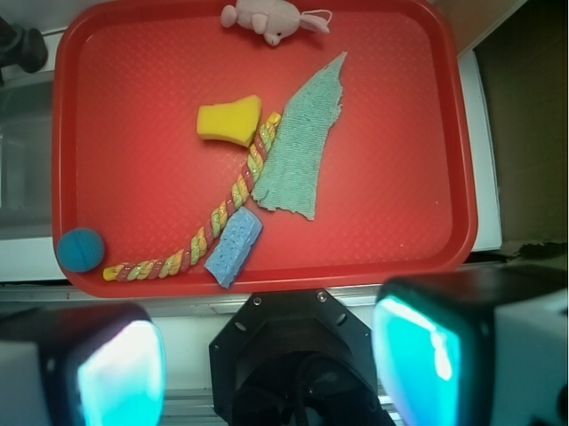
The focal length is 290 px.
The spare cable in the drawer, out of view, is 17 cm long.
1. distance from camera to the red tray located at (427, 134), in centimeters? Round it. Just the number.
29
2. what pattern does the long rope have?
twisted multicolor spiral stripes
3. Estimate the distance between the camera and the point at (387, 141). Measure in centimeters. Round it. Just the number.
29
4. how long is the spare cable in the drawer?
The spare cable is 17 cm long.
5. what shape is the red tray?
It's a rectangle with rounded corners.
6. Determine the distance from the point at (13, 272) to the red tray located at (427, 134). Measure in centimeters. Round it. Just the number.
47
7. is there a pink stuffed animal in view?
yes, at the top edge
